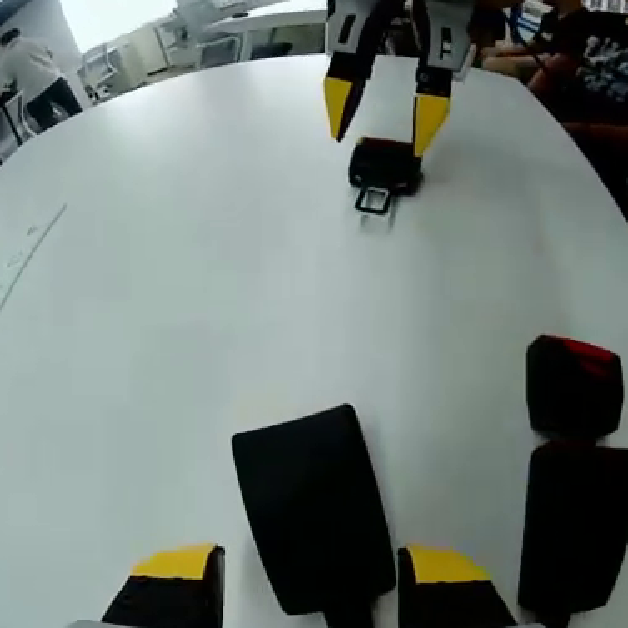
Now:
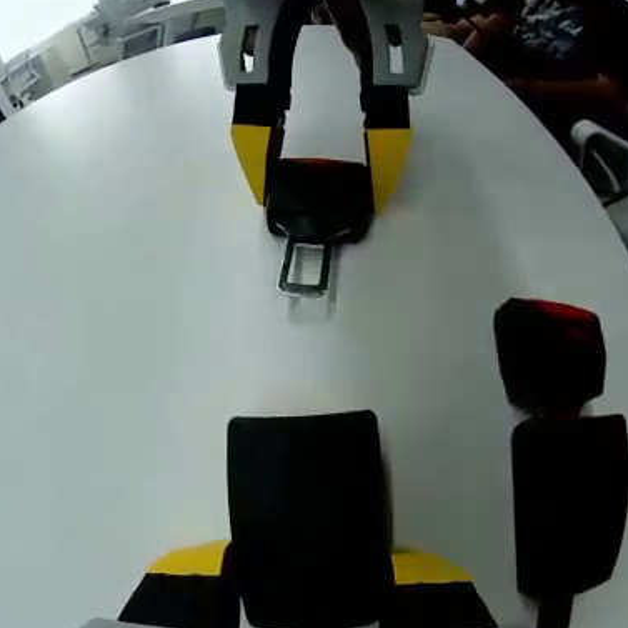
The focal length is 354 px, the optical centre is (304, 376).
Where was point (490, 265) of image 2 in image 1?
[530, 301]
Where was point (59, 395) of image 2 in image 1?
[123, 371]
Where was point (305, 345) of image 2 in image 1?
[356, 355]
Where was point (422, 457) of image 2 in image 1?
[447, 466]
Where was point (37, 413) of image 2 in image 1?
[99, 385]
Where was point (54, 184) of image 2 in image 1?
[131, 178]
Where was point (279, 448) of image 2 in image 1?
[324, 438]
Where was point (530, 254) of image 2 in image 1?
[568, 293]
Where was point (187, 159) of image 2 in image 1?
[261, 172]
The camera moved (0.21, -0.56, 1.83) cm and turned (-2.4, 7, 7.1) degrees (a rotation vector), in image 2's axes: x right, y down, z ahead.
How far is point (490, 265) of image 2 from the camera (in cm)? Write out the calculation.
Same point in image 1: (530, 301)
Lens distortion: too large to triangulate
Depth by eye: about 16.2 cm
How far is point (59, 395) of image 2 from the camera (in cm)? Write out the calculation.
Same point in image 1: (123, 371)
Lens distortion: too large to triangulate
Depth by eye: about 14.8 cm
